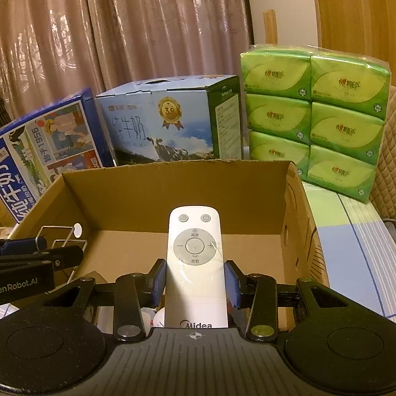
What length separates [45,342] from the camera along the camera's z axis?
0.135 ft

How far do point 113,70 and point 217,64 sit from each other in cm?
58.4

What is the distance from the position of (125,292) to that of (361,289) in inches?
11.95

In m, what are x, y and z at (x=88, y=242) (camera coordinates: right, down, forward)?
(-0.193, 0.076, 0.365)

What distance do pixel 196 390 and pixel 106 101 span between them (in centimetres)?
47.6

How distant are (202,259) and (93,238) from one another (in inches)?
11.77

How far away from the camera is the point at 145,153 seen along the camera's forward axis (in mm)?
438

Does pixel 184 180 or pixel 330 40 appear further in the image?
pixel 330 40

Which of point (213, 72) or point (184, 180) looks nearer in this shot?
point (184, 180)

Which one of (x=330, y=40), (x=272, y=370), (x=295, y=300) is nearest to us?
(x=272, y=370)

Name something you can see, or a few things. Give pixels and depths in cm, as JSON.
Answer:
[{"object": "white remote", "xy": [195, 259], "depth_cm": 14.2}]

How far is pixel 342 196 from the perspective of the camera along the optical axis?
1.225ft

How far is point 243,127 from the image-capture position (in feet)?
1.54

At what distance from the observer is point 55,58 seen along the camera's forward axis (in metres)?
1.06

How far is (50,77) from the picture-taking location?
44.68 inches

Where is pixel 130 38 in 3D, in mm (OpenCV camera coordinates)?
(-380, -911, 1019)

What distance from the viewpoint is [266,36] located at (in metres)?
0.71

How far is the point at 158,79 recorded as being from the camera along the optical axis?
16.69 inches
